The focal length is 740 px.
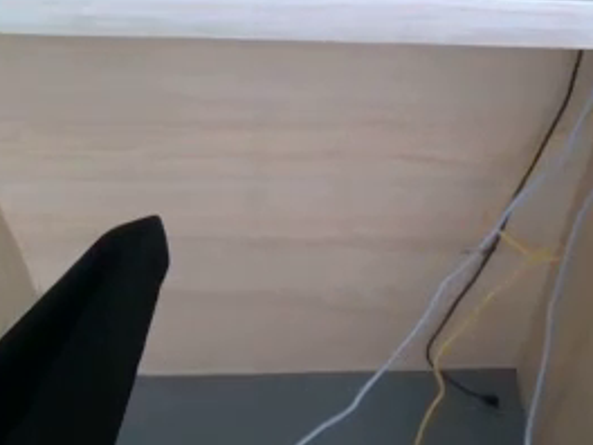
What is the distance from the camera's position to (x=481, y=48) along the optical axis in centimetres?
80.5

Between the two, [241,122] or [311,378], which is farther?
[311,378]

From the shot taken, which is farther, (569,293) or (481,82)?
(569,293)

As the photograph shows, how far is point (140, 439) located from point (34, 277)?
29.3cm

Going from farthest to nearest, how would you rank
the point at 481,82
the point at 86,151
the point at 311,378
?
the point at 311,378, the point at 86,151, the point at 481,82

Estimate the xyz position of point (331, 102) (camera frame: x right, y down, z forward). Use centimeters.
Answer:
(4.2, -13.7, 86.4)

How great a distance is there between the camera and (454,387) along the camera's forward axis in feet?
3.871

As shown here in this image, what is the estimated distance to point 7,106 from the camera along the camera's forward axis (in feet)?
2.880

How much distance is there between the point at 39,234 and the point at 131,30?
0.830 metres

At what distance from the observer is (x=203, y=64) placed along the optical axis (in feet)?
2.747

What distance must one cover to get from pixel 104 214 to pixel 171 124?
0.179 metres

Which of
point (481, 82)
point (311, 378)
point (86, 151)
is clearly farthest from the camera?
point (311, 378)

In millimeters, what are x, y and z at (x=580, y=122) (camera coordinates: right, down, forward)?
(326, -115, 821)

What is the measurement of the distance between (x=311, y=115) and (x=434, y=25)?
2.108 feet

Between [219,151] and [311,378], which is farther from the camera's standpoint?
[311,378]

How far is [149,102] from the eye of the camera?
0.873 metres

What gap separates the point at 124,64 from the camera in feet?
2.756

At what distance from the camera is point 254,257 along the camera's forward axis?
104.4 cm

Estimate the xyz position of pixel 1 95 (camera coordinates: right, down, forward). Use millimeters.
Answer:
(-321, -138, 868)

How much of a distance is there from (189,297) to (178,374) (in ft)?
0.632

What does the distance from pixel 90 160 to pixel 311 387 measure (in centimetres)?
50.7

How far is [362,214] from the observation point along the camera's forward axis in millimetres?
983

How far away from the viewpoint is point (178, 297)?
3.646 feet
